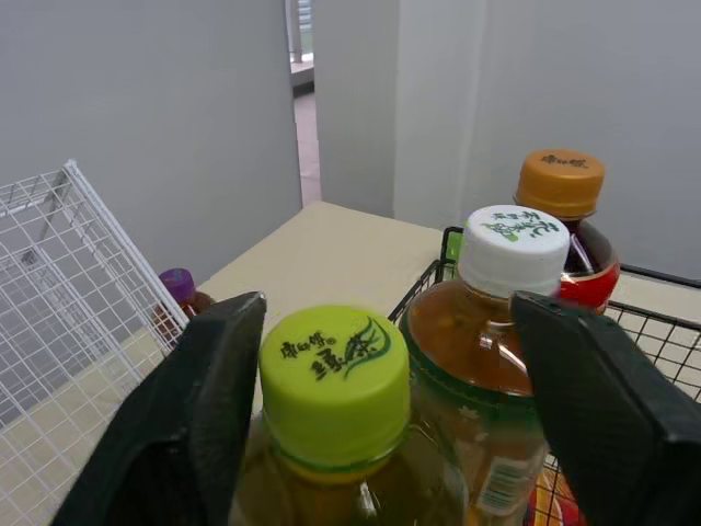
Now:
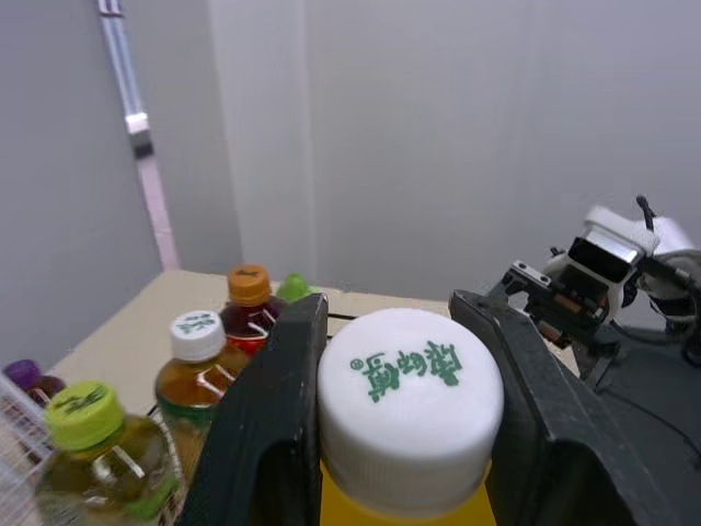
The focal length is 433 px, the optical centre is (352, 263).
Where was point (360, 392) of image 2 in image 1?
moved
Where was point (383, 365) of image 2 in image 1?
moved
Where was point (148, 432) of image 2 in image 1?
hidden
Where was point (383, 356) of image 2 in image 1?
moved
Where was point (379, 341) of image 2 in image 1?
moved
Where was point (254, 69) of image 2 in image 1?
out of view
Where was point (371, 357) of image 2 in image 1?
moved
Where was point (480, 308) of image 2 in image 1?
on the gripper
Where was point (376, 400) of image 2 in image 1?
moved
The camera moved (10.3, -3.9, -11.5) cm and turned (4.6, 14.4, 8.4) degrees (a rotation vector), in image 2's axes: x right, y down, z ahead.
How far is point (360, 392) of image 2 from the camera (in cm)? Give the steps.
Same point in image 1: it moved, so can't triangulate
Estimated depth ~ 6.8 cm
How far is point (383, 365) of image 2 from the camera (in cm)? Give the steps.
Same point in image 1: it moved, so can't triangulate
Estimated depth ~ 7.2 cm
